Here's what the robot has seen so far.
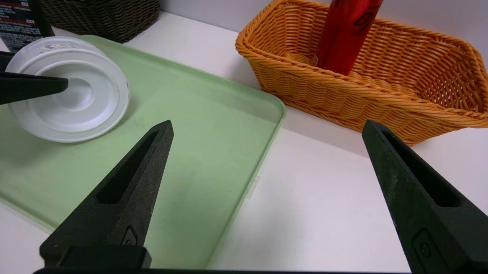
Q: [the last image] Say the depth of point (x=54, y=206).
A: 24.0 centimetres
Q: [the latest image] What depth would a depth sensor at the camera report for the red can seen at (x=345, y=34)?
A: 30.3 centimetres
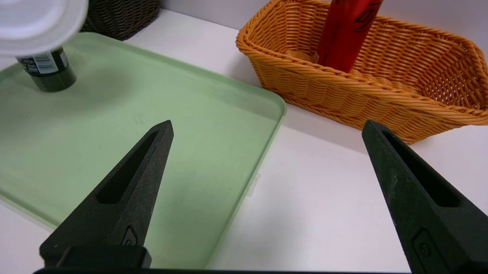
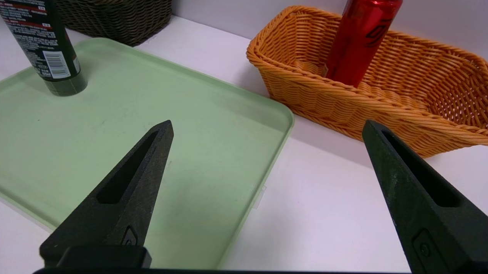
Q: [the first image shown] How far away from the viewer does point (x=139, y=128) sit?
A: 31.2 centimetres
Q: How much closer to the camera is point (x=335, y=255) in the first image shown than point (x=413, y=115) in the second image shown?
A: 3.5 centimetres
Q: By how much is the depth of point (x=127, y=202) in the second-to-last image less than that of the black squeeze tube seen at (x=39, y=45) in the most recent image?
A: 22.5 centimetres
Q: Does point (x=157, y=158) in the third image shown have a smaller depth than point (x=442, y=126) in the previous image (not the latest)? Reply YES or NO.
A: YES
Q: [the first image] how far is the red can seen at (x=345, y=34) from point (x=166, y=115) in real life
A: 24.7 centimetres
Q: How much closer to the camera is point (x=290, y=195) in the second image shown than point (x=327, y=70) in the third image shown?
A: 8.7 centimetres
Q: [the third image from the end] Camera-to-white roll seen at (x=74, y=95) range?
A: 26.0 centimetres
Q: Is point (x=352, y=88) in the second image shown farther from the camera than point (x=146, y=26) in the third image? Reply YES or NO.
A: NO
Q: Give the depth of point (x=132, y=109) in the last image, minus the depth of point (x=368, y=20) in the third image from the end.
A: 5.0 centimetres
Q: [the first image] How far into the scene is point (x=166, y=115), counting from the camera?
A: 32.9 centimetres
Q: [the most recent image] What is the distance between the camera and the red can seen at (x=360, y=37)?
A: 29.3 centimetres
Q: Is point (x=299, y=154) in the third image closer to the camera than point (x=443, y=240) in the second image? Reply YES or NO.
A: NO
